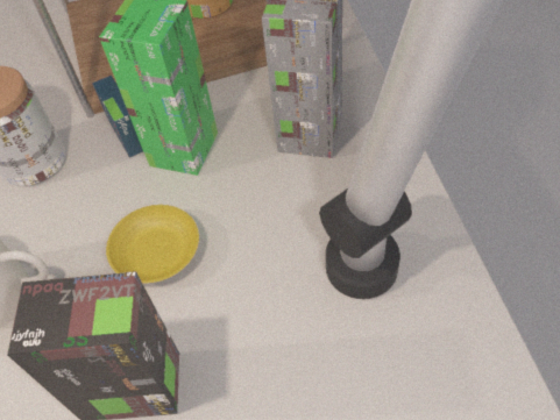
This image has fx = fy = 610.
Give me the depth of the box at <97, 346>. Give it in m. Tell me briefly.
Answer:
Depth: 0.464 meters.
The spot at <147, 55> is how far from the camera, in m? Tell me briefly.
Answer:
Roughly 0.629 meters.
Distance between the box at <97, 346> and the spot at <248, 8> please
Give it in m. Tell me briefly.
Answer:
Close to 0.644 meters.
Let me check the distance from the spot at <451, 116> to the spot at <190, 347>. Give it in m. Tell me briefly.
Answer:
~1.284 meters
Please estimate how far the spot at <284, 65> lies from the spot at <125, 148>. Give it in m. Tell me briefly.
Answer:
Around 0.251 meters, point to point.
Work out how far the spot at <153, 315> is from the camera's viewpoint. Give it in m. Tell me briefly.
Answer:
Depth: 0.542 meters.
